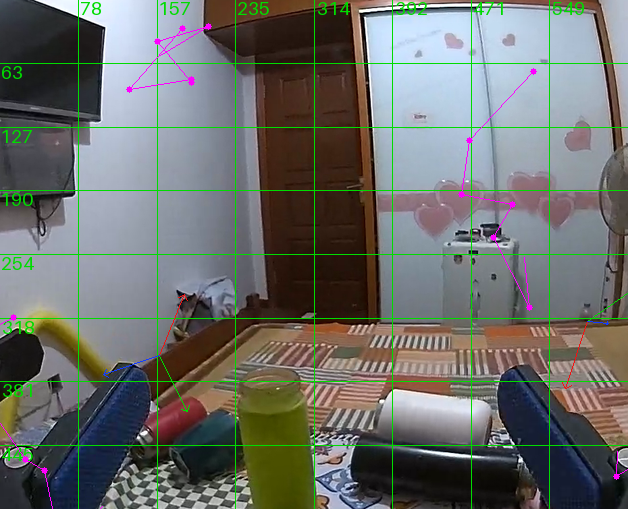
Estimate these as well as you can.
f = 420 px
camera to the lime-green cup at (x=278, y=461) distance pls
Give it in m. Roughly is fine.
About 0.33m
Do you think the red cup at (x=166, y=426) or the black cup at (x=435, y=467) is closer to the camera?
The black cup
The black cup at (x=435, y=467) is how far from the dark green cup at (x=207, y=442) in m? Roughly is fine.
About 0.27m
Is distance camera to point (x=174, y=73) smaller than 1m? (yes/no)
No
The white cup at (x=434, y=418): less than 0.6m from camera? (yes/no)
Yes
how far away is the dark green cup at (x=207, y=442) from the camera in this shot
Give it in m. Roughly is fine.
About 0.46m
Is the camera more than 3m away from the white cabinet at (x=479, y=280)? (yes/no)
No
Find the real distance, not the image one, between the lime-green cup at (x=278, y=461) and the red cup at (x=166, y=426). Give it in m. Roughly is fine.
About 0.25m
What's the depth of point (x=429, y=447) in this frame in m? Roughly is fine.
About 0.40m
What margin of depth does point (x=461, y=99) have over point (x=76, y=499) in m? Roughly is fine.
About 2.09m
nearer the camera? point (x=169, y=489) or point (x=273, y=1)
Point (x=169, y=489)
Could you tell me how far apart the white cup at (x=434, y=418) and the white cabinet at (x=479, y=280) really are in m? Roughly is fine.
About 1.60m
